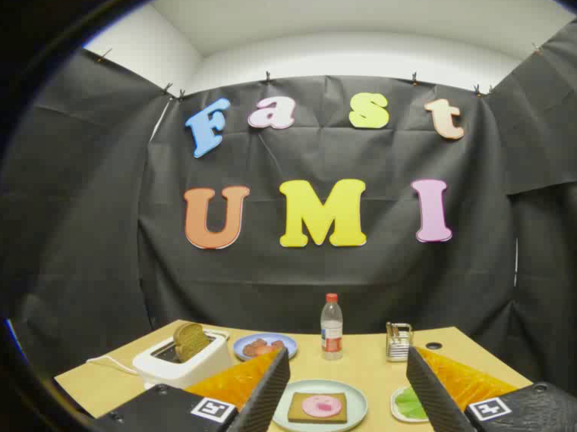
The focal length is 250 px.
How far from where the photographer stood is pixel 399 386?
0.380m

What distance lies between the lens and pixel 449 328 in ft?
2.214

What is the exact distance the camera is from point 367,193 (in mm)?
983

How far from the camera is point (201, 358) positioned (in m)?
0.335

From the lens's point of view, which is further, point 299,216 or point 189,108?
point 189,108

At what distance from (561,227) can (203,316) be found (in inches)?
61.01

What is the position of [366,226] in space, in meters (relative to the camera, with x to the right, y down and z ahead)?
(0.315, 0.050, 0.960)

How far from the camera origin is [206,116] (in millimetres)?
1183

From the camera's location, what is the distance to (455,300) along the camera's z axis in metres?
0.817

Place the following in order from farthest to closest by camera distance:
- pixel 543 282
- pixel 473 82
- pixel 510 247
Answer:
1. pixel 473 82
2. pixel 510 247
3. pixel 543 282

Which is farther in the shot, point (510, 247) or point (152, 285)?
point (152, 285)

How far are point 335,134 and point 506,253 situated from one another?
39.32 inches

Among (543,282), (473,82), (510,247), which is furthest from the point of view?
(473,82)

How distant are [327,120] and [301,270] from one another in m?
0.788

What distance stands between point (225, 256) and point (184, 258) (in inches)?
8.56

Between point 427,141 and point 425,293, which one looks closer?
point 425,293

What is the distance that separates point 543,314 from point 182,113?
2.117m

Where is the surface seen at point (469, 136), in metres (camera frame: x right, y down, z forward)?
(0.820, -0.482, 0.880)

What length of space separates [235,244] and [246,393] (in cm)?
97.4

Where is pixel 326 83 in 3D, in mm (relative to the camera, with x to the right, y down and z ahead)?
(136, -811, 1106)

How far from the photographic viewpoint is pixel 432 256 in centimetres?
87.4

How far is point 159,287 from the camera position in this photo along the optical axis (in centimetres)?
102.4

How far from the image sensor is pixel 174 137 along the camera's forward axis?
3.868 feet
